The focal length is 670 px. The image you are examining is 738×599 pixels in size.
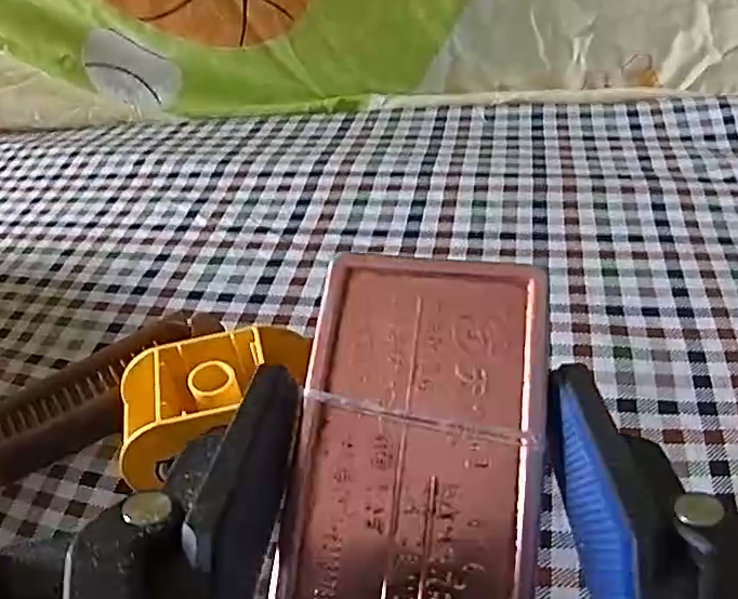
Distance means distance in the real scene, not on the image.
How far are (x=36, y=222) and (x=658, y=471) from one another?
0.338m

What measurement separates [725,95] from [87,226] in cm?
37.2

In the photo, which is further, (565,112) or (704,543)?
(565,112)

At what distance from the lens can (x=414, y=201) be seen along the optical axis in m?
0.308

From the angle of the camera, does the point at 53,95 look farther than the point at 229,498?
Yes

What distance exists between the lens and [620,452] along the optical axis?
0.297ft

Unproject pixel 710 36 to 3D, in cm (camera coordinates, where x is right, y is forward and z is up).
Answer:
(19.7, 32.6, 14.8)

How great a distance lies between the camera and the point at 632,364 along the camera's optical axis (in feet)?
0.694

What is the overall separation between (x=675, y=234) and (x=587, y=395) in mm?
193

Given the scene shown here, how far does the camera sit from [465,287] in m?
0.122

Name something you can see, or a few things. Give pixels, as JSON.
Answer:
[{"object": "clear case", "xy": [422, 450]}]

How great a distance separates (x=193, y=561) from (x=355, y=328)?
0.055 meters

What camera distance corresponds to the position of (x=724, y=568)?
65 millimetres

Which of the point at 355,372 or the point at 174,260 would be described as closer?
the point at 355,372

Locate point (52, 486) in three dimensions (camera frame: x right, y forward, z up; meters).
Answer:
(-0.104, 0.197, -0.064)

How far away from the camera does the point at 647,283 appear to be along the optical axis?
9.65 inches

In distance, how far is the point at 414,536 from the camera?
0.101 metres

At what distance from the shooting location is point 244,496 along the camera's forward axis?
0.293 feet
